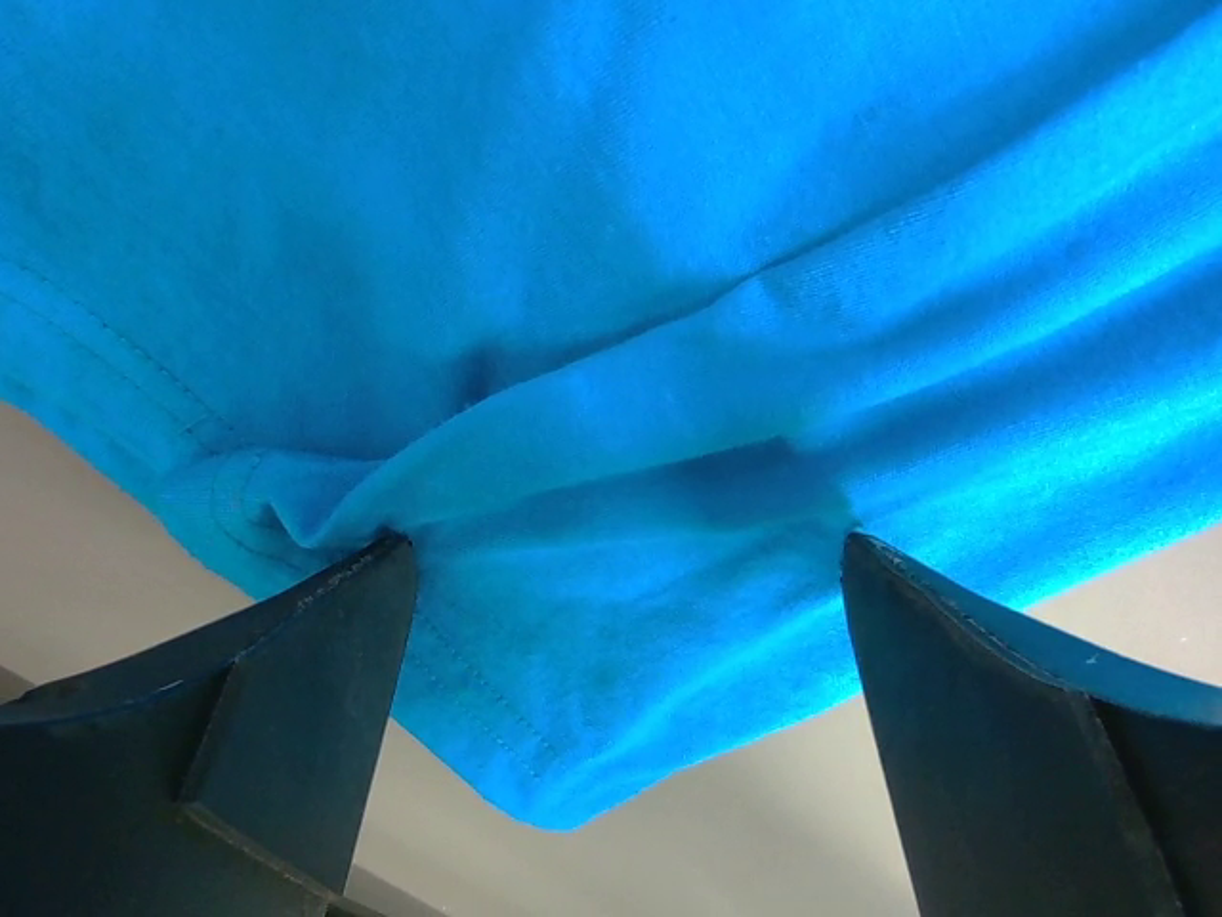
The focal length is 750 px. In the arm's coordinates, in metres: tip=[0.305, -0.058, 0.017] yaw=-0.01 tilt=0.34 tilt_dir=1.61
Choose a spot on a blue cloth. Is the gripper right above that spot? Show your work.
Blue cloth: at (621, 300)
Where the gripper would land: (625, 555)
Gap right in the image ≈ -0.001 m
Gap up in the image ≈ 0.052 m
Image right, in the arm's axes = (cos(yaw), sin(yaw)) = (cos(-0.01), sin(-0.01)) = (1.000, -0.010)
Image up, in the arm's axes = (-sin(yaw), cos(yaw)) = (0.010, 1.000)
Move = gap right * image right + gap up * image up = -0.001 * (1.000, -0.010) + 0.052 * (0.010, 1.000) = (0.000, 0.052) m
Goal = tip + move = (0.305, -0.058) + (0.000, 0.052) = (0.305, -0.006) m
Length of the move = sqrt(0.000^2 + 0.052^2) = 0.052 m
Lined up (within 0.02 m)? 0.052 >= 0.02, so no
